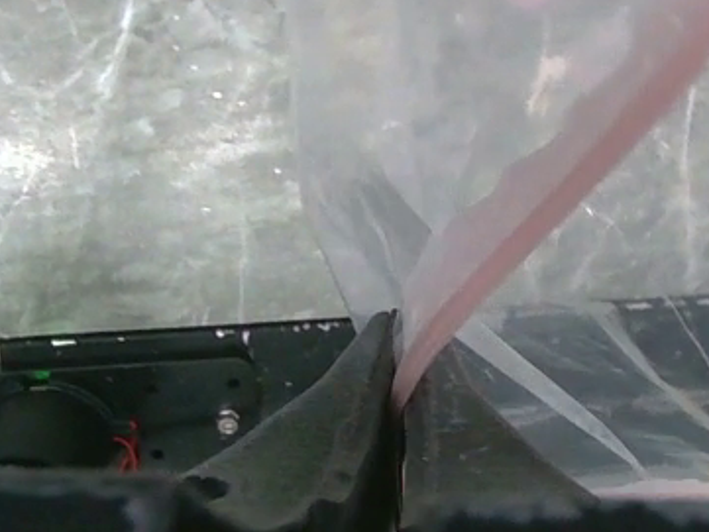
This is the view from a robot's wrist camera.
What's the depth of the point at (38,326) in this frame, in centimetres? 42.3 centimetres.
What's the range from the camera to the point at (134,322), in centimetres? 42.8 centimetres.
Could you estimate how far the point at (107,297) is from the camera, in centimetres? 42.0 centimetres.
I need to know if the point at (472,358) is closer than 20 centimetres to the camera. No.
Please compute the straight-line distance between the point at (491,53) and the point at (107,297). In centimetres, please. 21.6 centimetres.
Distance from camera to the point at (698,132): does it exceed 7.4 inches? Yes.
